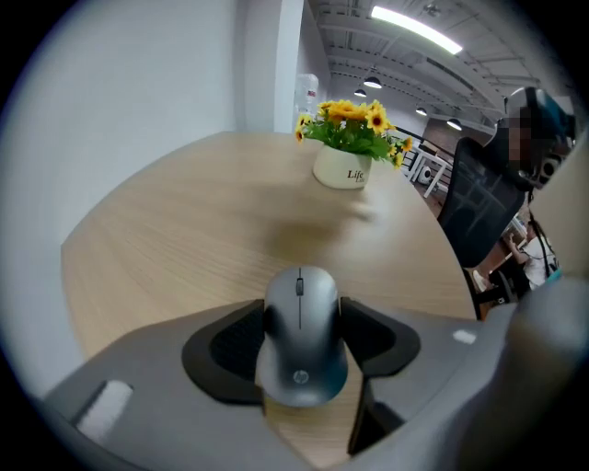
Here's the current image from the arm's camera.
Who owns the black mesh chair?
Can't tell from the photo.
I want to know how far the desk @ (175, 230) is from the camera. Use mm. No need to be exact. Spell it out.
One hundred seventy-eight millimetres
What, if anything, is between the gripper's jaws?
A grey computer mouse is between the gripper's black jaws.
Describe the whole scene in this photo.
A gripper with black finger pads is around a grey computer mouse over a light wooden table. A white pot of yellow sunflowers stands further back on the table, beside a pale wall. On the right are a black mesh chair, people and a large room with ceiling lights.
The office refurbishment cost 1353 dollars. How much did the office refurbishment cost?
The office refurbishment cost 1353 dollars.
